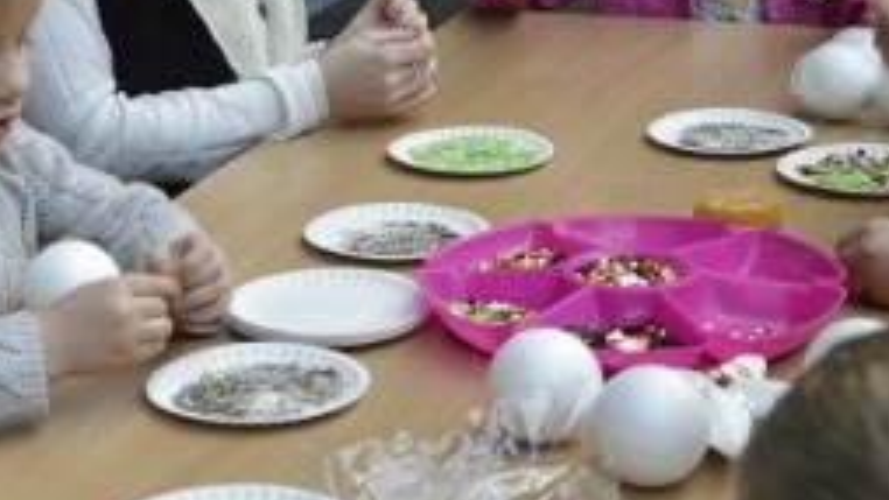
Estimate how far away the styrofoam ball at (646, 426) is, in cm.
155.0
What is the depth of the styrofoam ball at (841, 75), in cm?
255.1
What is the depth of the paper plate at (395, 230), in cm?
216.0
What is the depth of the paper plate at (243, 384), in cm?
177.2
